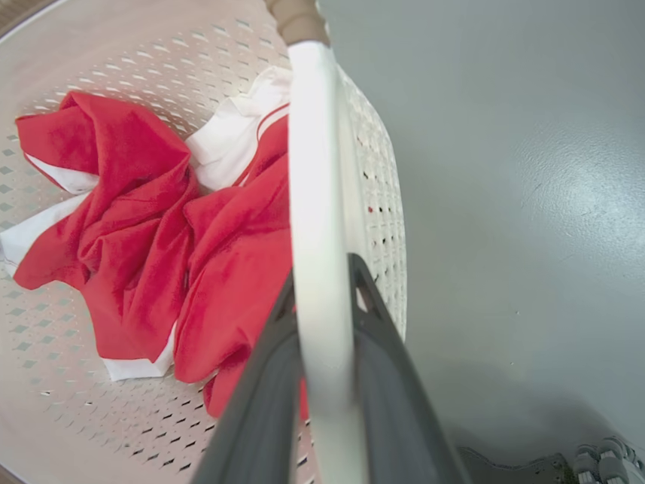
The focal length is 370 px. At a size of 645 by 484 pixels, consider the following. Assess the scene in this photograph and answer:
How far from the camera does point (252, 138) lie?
22.0 centimetres

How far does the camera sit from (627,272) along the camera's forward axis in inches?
12.80

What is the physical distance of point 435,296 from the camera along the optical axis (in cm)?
39.9

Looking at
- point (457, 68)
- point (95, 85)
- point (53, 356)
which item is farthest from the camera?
point (457, 68)

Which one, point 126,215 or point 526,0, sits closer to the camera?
point 126,215

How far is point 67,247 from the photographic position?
232 mm

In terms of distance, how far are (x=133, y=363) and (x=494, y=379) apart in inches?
13.43

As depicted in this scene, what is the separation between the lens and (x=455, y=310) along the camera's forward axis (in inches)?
15.46

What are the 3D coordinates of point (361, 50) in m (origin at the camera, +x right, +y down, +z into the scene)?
(0.043, -0.206, 0.391)

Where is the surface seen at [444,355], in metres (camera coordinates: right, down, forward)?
(0.132, 0.123, 0.403)

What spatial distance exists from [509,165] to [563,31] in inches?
4.82

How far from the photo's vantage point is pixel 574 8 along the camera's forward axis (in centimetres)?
31.3

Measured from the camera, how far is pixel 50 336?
25.2cm

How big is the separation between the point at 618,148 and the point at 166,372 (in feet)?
1.31

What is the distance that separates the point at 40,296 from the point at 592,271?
1.493 ft

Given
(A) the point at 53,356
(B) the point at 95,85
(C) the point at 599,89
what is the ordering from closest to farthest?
(B) the point at 95,85
(A) the point at 53,356
(C) the point at 599,89

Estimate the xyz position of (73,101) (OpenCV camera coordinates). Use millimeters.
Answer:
(-148, -83, 211)

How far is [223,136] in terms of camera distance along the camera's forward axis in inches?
8.99

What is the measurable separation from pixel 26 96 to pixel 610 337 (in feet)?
1.62

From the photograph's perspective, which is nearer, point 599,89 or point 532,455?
point 599,89

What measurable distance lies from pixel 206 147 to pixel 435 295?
0.28 metres

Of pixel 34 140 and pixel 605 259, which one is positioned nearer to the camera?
pixel 34 140

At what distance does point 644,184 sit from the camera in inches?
12.14
